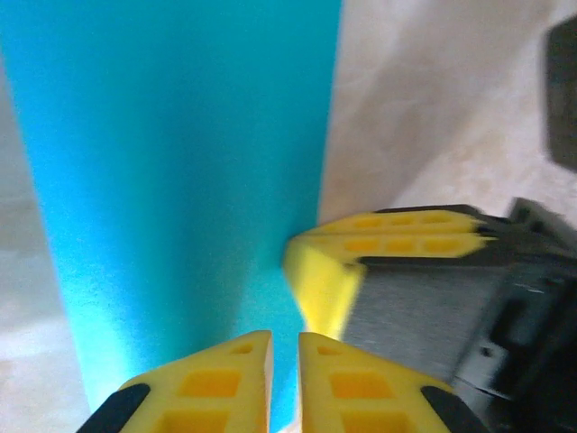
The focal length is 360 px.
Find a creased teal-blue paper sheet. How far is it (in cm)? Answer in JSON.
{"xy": [173, 117], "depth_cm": 8.8}
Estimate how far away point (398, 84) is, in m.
0.134
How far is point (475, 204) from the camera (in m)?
0.223
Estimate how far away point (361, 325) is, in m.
0.102
